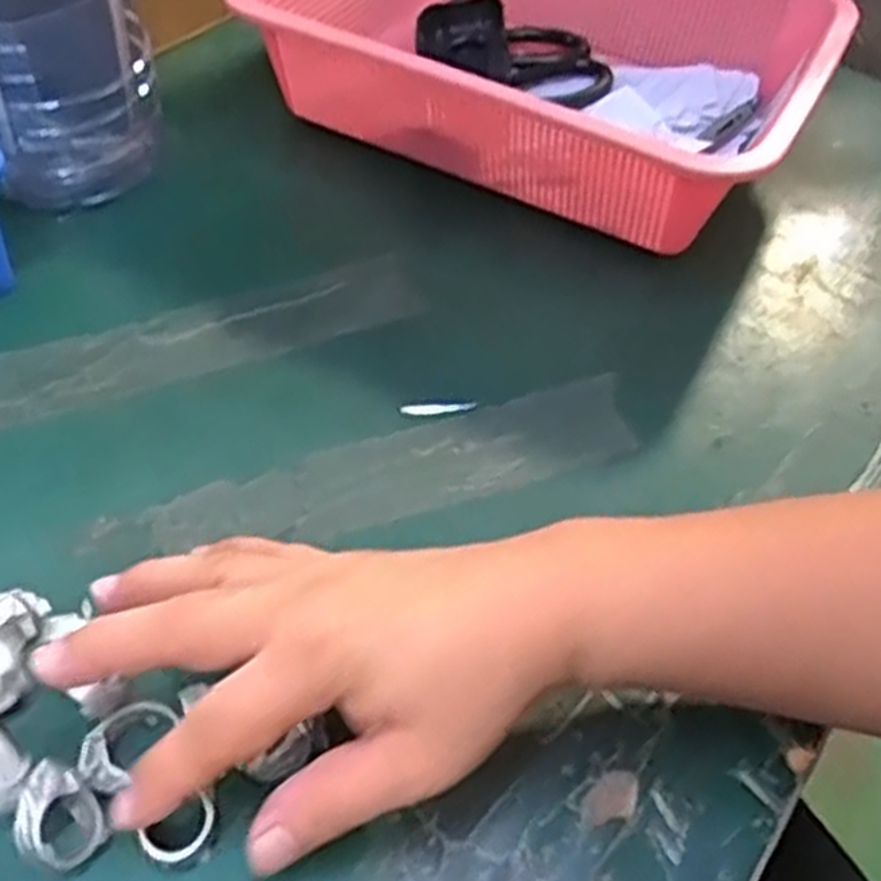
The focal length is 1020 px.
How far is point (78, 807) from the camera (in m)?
0.294
